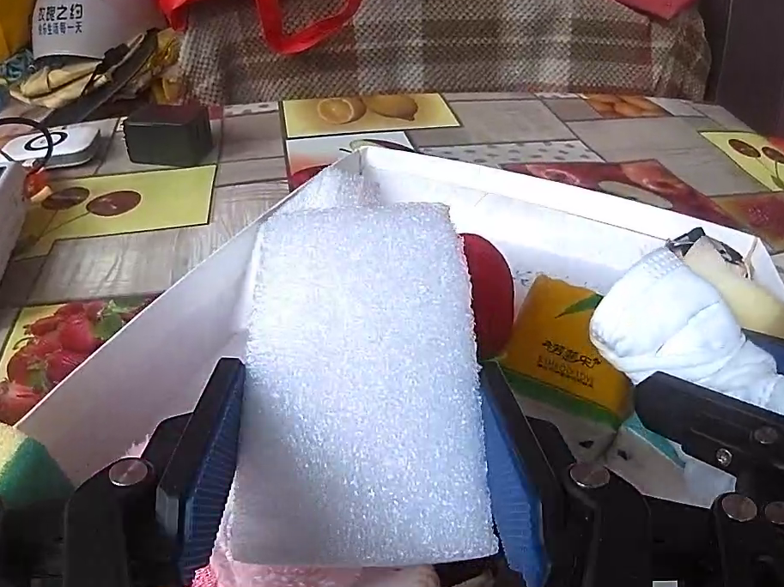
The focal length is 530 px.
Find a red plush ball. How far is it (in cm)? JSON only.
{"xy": [490, 288], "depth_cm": 17.6}
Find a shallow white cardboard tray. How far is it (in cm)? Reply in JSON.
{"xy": [543, 192], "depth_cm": 27.4}
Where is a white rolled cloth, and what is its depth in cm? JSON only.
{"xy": [681, 339], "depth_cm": 13.4}
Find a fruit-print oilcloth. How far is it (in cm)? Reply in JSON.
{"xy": [155, 202], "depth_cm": 34.9}
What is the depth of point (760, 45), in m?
0.617
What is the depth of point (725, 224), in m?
0.323
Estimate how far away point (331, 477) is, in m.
0.101
